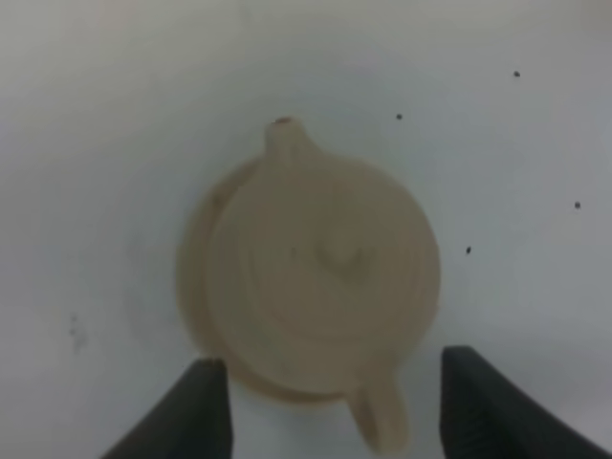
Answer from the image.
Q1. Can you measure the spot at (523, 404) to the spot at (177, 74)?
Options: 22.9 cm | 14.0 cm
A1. 22.9 cm

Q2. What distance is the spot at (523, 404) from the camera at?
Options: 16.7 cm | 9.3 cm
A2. 9.3 cm

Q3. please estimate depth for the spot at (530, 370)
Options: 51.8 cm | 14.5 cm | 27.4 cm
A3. 27.4 cm

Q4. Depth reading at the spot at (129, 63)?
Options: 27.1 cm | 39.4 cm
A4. 27.1 cm

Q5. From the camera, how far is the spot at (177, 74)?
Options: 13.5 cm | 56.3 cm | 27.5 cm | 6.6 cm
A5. 27.5 cm

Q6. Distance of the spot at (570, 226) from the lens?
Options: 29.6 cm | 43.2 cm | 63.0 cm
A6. 29.6 cm

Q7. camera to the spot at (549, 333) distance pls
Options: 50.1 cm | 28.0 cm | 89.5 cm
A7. 28.0 cm

